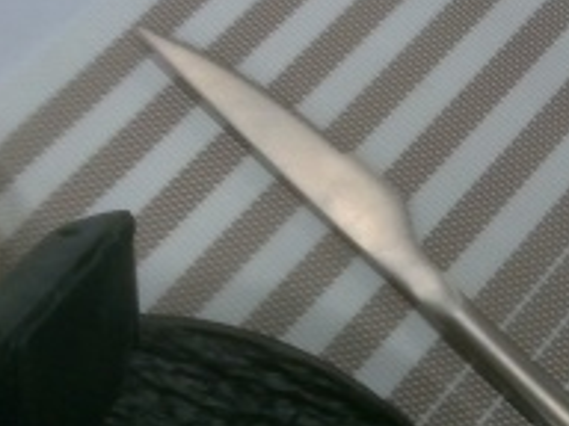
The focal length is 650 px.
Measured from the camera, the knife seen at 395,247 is 195 mm away.
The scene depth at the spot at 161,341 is 170 mm.
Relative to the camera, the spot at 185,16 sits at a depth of 210 mm.
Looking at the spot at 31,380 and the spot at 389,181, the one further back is the spot at 389,181.
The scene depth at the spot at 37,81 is 206 mm.
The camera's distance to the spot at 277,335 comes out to 192 mm.
